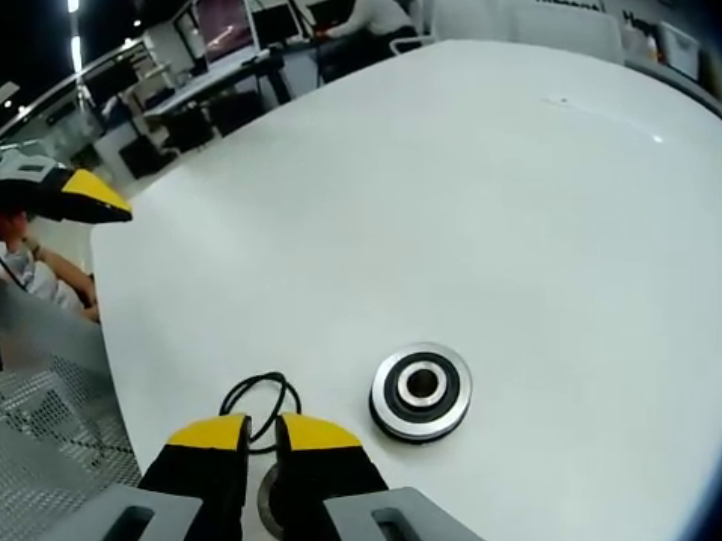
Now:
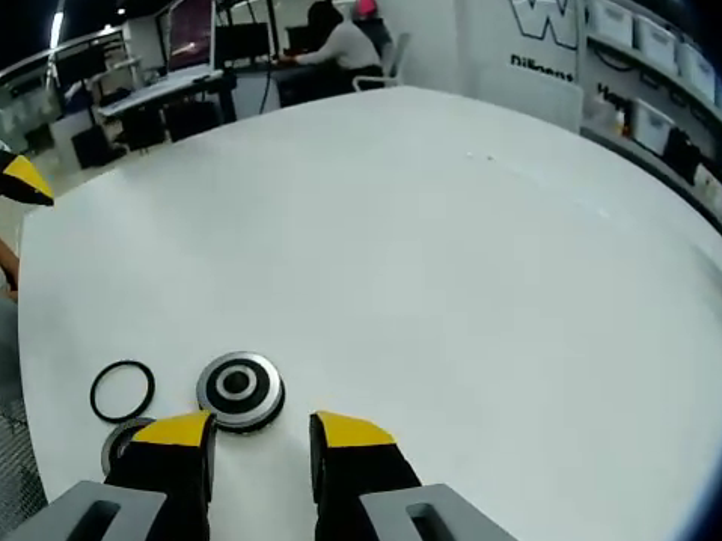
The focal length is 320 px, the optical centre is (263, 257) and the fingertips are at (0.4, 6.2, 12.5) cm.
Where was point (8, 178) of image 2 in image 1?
[69, 196]
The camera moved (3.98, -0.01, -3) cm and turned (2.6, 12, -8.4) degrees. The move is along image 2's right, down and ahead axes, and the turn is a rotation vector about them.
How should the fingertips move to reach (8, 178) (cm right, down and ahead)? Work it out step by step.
In image 1: (69, 196)
Lens distortion: too large to triangulate
Estimated depth ≈ 16.4 cm
Right of the camera ≈ -17.7 cm
Down from the camera ≈ -5.5 cm
From the fingertips = (right, down, depth) - fingertips = (-17.7, -5.5, 16.4) - (0.4, 6.2, 12.5) = (-18.1, -11.7, 3.9) cm
Between the fingers? no
